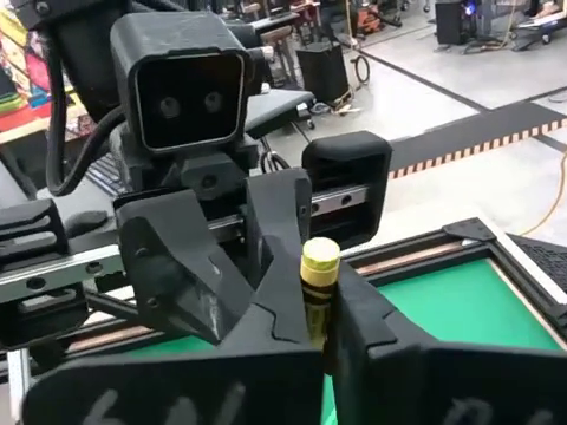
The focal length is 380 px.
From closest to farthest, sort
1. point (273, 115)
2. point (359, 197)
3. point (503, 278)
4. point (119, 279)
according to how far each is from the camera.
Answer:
point (119, 279)
point (359, 197)
point (503, 278)
point (273, 115)

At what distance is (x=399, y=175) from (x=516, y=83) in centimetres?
164.7

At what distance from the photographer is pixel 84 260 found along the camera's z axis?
0.170 m

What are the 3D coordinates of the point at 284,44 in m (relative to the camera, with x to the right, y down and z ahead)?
(0.004, -1.665, 3.770)

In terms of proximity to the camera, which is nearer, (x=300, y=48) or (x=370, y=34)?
(x=300, y=48)

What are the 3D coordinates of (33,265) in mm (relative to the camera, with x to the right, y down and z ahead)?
(-108, 23, 162)

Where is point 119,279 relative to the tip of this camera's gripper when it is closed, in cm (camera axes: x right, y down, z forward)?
(-8.8, 1.3, 7.3)

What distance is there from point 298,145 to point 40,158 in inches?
79.42

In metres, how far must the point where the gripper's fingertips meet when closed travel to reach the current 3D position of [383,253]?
0.546

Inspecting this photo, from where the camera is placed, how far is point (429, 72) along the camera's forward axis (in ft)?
13.462

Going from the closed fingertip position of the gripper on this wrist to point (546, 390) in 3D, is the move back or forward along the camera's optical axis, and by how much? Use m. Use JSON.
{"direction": "back", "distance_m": 0.074}

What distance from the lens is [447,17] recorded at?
14.987ft

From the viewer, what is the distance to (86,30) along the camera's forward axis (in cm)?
19.5

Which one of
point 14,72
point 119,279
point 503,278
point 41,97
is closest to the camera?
point 119,279

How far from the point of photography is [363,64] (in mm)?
4627

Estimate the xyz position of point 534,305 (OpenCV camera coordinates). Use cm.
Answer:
(32.5, 12.0, 49.3)

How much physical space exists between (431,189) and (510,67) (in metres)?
2.166

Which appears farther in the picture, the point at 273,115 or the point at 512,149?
the point at 512,149

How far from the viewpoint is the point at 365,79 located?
438.9 centimetres

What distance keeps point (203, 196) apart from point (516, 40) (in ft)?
15.679

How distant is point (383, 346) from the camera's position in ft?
0.199

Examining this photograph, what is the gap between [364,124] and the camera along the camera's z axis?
133.36 inches

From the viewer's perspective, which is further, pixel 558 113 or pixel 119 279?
pixel 558 113

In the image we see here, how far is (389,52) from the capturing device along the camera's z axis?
16.823 ft

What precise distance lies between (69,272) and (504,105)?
134.96 inches

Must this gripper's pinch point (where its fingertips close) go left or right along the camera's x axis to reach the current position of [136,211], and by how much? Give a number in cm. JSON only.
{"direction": "left", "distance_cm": 6.9}

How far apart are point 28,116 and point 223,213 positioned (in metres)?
2.407
